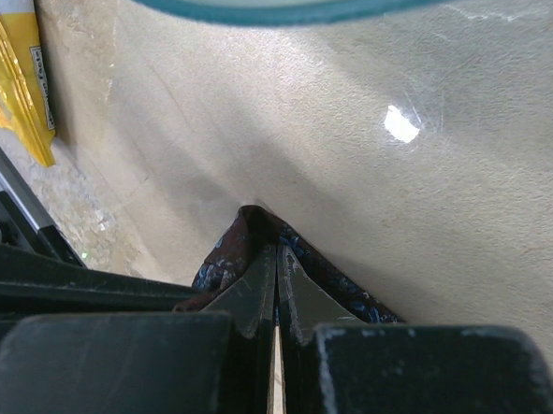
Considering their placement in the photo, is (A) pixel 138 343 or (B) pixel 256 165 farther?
(B) pixel 256 165

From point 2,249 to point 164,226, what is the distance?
11.1cm

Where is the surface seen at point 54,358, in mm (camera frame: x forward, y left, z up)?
(32, 19, -13)

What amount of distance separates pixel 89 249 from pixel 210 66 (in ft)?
0.647

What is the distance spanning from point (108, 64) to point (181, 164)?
0.232 feet

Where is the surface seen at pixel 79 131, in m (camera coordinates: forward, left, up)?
(0.235, 0.126, 0.048)

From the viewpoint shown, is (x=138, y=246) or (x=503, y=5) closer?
(x=503, y=5)

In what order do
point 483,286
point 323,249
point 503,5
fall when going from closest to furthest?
point 503,5 → point 483,286 → point 323,249

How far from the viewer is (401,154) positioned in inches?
4.45

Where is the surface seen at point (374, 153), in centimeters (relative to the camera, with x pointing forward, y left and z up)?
(11.8, -3.2, 1.7)

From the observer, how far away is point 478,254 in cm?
10.8

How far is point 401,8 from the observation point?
101mm

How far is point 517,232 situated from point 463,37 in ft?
0.178

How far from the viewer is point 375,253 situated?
0.129 metres

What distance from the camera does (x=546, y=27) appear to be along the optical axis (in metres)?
0.083

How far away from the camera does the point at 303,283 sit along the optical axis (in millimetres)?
103

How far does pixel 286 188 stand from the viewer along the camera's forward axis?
0.145m

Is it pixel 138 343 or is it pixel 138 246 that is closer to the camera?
pixel 138 343

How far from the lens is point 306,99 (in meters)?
0.128

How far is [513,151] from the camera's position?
0.311 ft

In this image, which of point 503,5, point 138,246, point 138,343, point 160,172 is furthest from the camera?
point 138,246

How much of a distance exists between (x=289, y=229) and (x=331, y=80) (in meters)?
0.059

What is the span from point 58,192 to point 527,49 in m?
0.305
